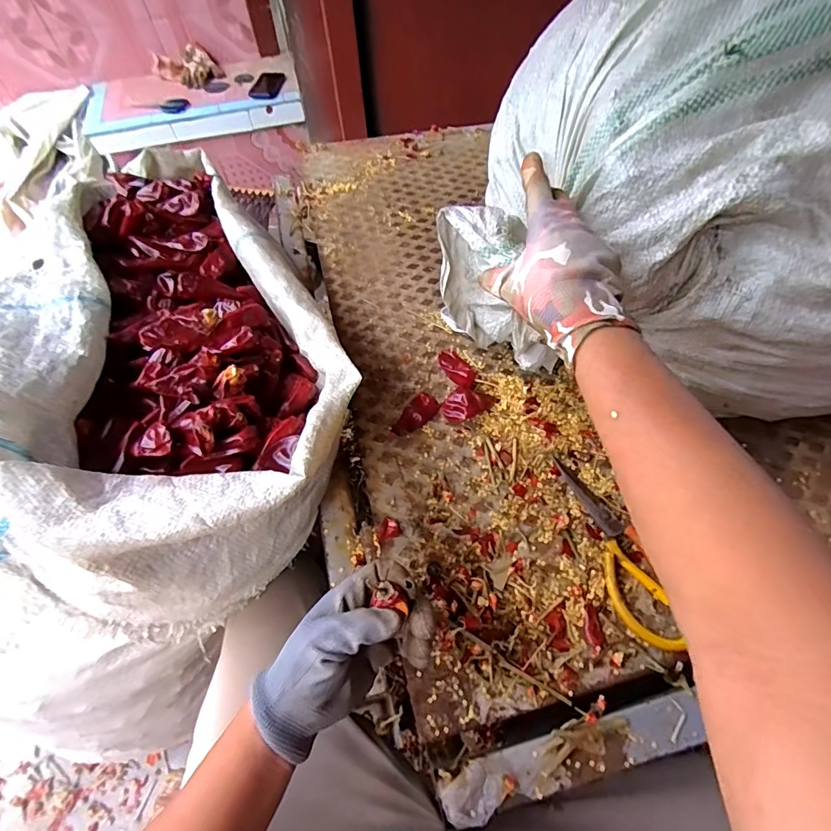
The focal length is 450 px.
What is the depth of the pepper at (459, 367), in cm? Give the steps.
Edge pixels: (439, 352), (474, 386)
Real size: about 5.7 cm
Size in the image = sqrt((474 - 439)^2 + (386 - 352)^2) = 49 px
Distance from the camera = focal length * real size / size in the image = 450 * 5.7 / 49 = 52.3 cm
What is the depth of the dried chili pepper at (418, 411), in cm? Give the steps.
Edge pixels: (395, 435), (433, 396)
Real size: about 5.9 cm
Size in the image = sqrt((433 - 395)^2 + (435 - 396)^2) = 54 px
Distance from the camera = focal length * real size / size in the image = 450 * 5.9 / 54 = 49.2 cm
